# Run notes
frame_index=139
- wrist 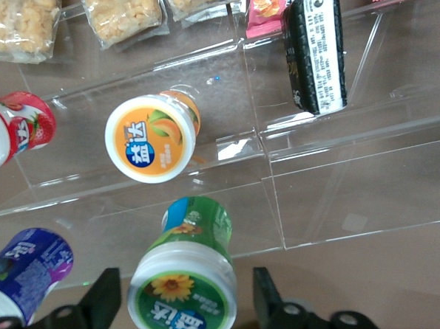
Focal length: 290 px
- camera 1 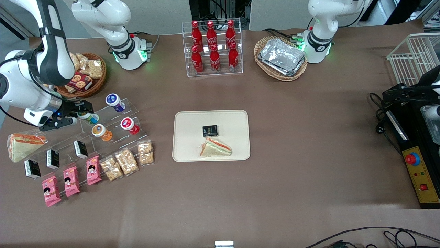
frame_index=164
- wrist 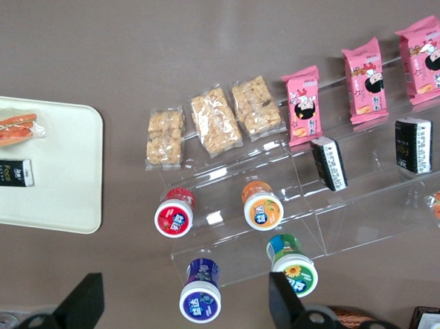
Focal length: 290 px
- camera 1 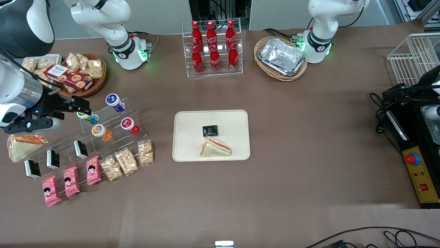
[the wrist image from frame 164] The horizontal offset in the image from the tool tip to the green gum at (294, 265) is 11.7 centimeters to the right.
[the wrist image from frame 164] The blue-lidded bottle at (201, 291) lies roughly 23.1 centimeters from the fingertips.
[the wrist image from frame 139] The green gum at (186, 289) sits 2.2 centimeters from the gripper's fingertips.
